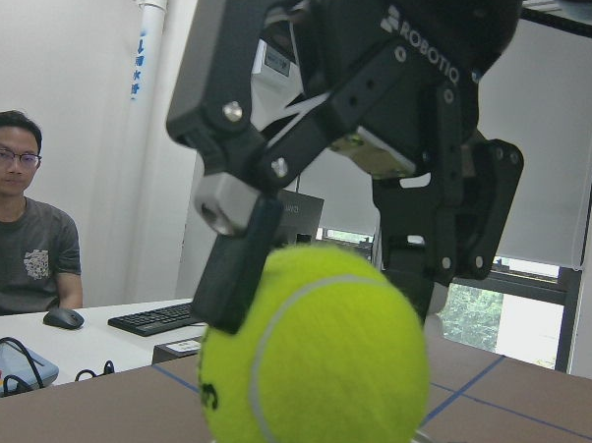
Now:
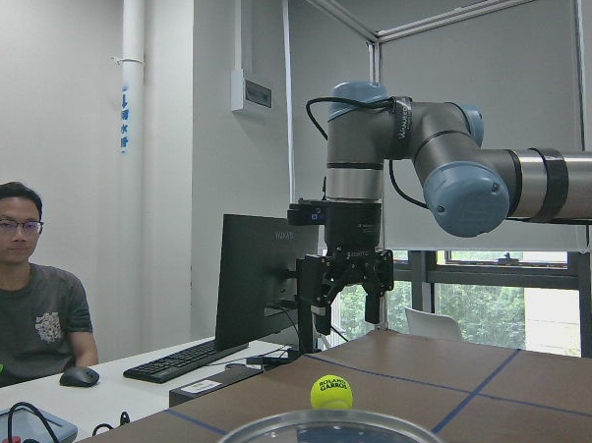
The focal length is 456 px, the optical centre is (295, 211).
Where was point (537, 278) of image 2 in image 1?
[522, 287]
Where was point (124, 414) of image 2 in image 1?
[109, 362]
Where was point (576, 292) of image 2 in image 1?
[560, 307]
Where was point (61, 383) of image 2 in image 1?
[44, 322]
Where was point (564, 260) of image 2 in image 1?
[555, 274]
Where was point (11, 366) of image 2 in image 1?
out of view
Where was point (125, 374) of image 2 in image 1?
[109, 322]
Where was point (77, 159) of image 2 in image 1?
[84, 99]
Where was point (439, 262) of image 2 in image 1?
hidden
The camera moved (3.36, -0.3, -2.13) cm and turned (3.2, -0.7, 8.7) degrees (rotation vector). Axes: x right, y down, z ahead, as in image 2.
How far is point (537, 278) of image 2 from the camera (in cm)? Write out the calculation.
Same point in image 1: (522, 287)
Lens distortion: small
Without the rotation = (522, 287) rotated by (-3.2, 0.7, -8.7) degrees = (542, 278)
Disparity in x = 542 - 537 = 5 px, too small to triangulate
Estimated depth ≈ 245.7 cm
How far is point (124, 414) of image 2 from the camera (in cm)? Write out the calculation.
Same point in image 1: (109, 362)
Lens distortion: small
Without the rotation = (109, 362) rotated by (-3.2, 0.7, -8.7) degrees = (139, 417)
Disparity in x = 139 - 124 = 15 px
Pixels from centre = 139 - 295 = -156 px
Depth = (focal length × move right - pixels from centre × move ahead) / disparity = (456 × 3.36 - (-156) × (-2.13)) / 15 = (1532.16 - 332.28) / 15 = 1199.88 / 15 = 80.0 cm
